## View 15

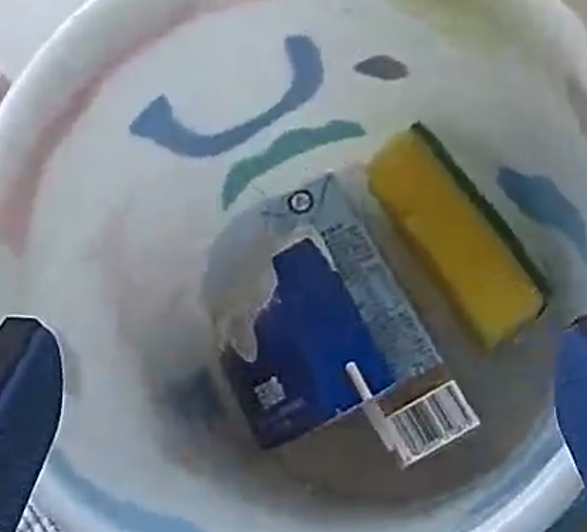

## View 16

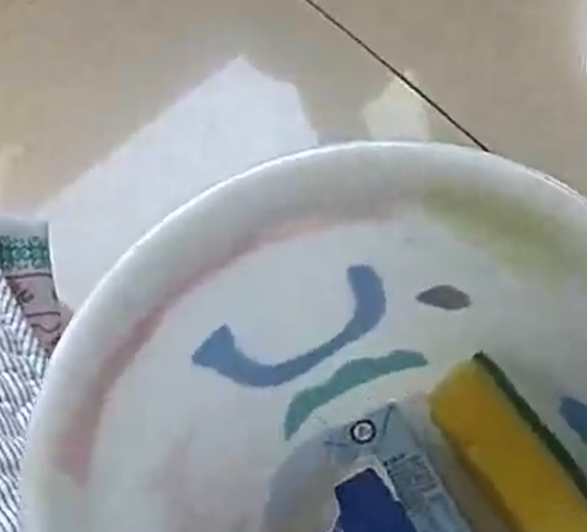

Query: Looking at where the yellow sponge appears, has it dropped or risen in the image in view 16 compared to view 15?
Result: dropped
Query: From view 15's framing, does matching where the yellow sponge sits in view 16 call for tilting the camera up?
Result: yes
